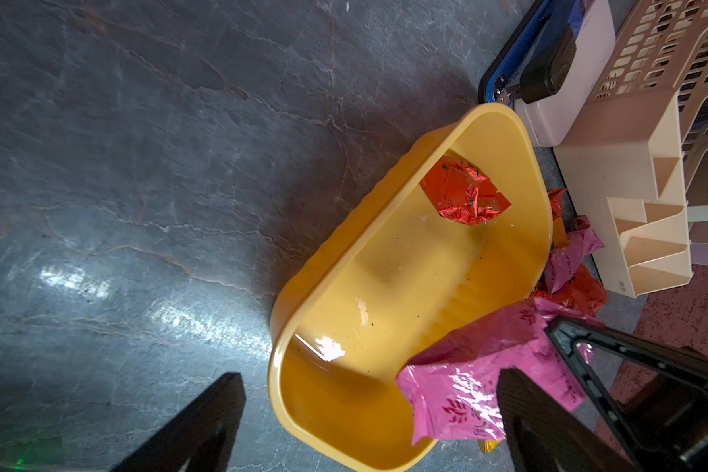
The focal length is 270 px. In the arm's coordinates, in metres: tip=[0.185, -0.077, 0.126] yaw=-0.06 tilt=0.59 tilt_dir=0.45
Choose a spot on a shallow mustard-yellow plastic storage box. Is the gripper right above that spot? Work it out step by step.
Shallow mustard-yellow plastic storage box: pixel (407, 274)
Spot straight below the gripper: (292, 281)
Gap right in the image ≈ 0.106 m
Gap up in the image ≈ -0.016 m (as if seen from straight overhead; perspective puts the point's pixel above the landing spot)
Image right, in the arm's axes = (cos(yaw), sin(yaw)) = (cos(-0.06), sin(-0.06)) = (0.998, -0.060)
Image up, in the arm's axes = (-sin(yaw), cos(yaw)) = (0.060, 0.998)
Move = gap right × image right + gap up × image up = 0.106 × (0.998, -0.060) + (-0.016) × (0.060, 0.998) = (0.105, -0.022) m
Goal = tip + move = (0.185, -0.077) + (0.105, -0.022) = (0.290, -0.099) m
Length of the move = √(0.105² + (-0.022)²) = 0.107 m
Lined up (within 0.02 m)? 0.107 ≥ 0.02, so no
